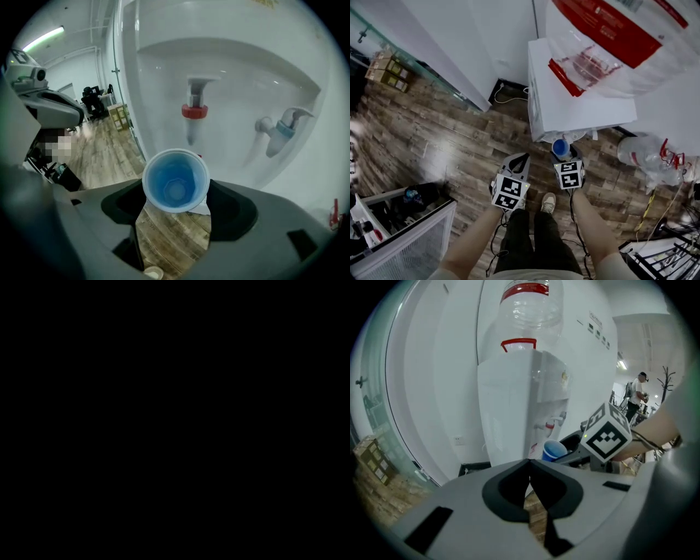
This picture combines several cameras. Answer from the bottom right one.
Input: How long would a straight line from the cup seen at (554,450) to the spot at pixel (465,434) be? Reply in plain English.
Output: approx 22.3 inches
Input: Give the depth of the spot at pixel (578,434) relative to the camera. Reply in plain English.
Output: Approximately 8.3 inches.
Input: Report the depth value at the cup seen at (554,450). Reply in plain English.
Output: Approximately 9.8 inches.
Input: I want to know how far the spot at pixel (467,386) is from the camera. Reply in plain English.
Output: Roughly 15.1 inches.
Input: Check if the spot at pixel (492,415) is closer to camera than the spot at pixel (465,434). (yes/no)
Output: Yes
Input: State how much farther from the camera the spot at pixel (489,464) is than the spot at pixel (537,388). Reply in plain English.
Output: About 19.6 inches.
